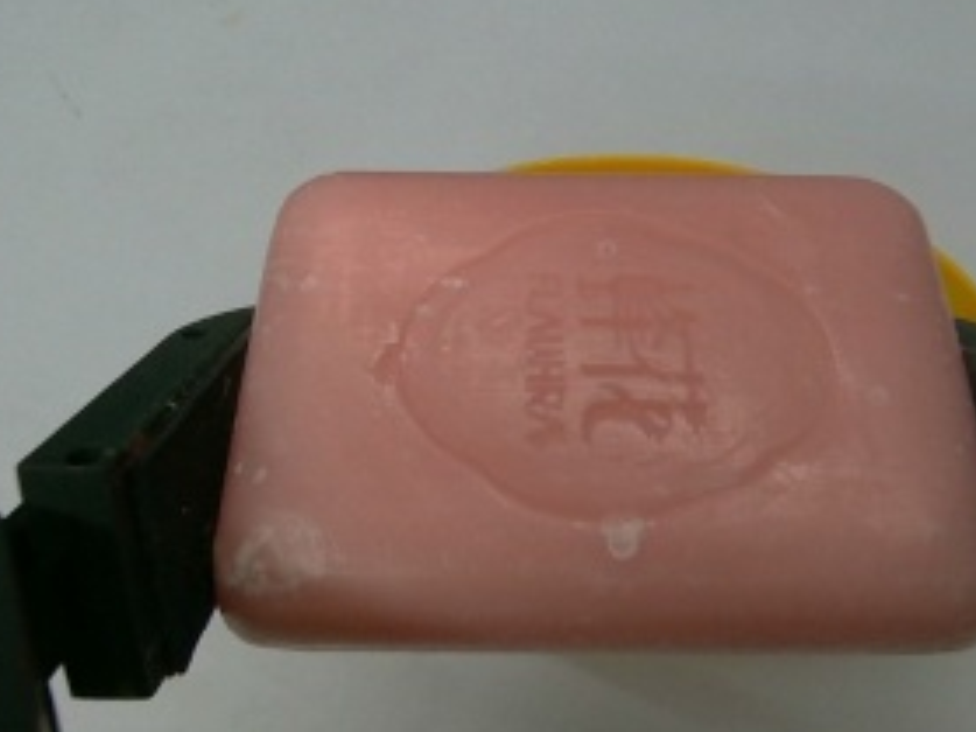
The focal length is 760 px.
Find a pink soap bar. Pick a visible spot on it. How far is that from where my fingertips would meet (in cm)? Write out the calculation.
Where the fingertips would meet: at (580, 366), depth ≈ 11.2 cm
Pink soap bar: at (617, 425), depth ≈ 7.2 cm
Ahead = object depth − fingertip depth = 7.2 − 11.2 = -4.0 cm
Right of the fingertips ≈ 0.0 cm
Down from the fingertips ≈ 0.3 cm
Total distance = √(ahead² + right² + down²) = √((-4.0)² + 0.0² + 0.3²) = 4.0 cm
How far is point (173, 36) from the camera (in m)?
0.31
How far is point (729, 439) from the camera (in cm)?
7.2
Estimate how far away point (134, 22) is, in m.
0.32
